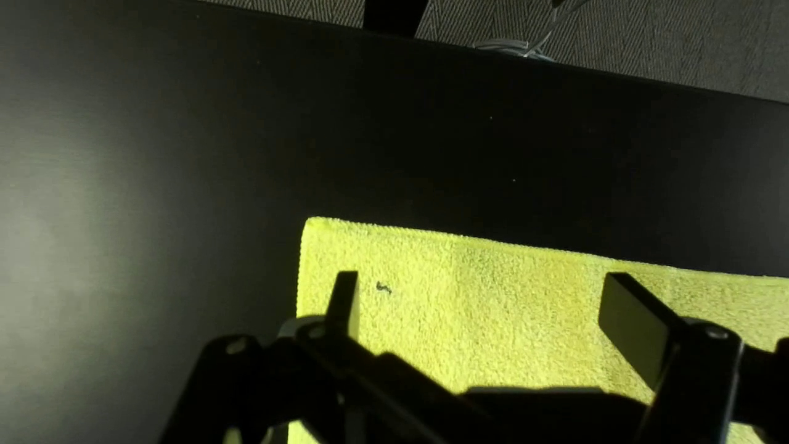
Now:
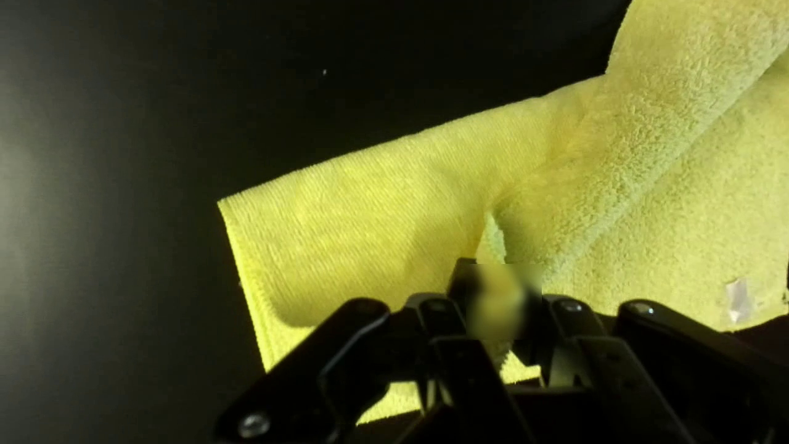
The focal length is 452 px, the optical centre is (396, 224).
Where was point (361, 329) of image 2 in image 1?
on the gripper
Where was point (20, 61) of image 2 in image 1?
[126, 412]
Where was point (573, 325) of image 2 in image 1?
on the gripper
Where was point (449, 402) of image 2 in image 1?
on the gripper
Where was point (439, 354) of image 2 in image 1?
on the gripper
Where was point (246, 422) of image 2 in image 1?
on the gripper
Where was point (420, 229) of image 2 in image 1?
out of view
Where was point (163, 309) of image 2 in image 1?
out of view
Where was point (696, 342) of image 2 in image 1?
on the gripper
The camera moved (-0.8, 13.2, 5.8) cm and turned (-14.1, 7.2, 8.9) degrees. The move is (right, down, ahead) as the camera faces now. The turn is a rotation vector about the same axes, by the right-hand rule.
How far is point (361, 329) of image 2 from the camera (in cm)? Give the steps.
In image 1: it moves with the camera, so can't triangulate
Depth by eye: about 11.3 cm
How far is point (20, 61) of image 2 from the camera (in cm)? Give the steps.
In image 1: (126, 412)
Lens distortion: small
With the camera's turn undone = (126, 412) rotated by (14.1, -7.2, -8.9) degrees = (94, 344)
Parallax in y = 344 - 61 = 283 px
Pixels from centre = 344 - 224 = 120 px
Depth = (focal length * move down - pixels from centre * move ahead) / parallax = (452 * 13.2 - 120 * 5.8) / 283 = (5966.4 - 696) / 283 = 5270.4 / 283 = 18.6 cm
